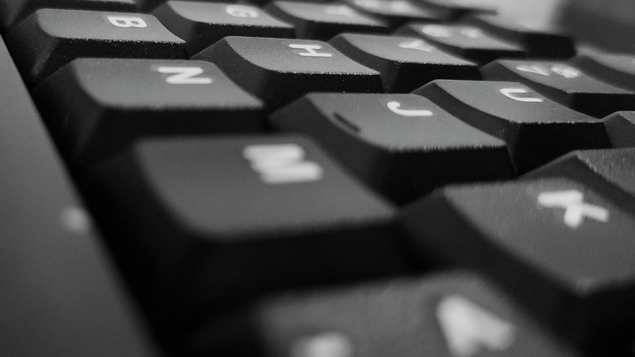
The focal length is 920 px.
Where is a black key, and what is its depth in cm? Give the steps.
Pixel: (241, 219)
Opposite edges: (105, 217), (396, 229)
Size in the image = sqrt((396 - 105)**2 + (229 - 217)**2) = 291 px
Physical size ~ 1.7 cm
Depth = focal length * physical size / size in the image = 920 * 1.7 / 291 = 5.4 cm
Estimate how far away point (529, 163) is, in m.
0.077
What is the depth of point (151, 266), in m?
0.051
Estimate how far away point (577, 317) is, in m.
0.053
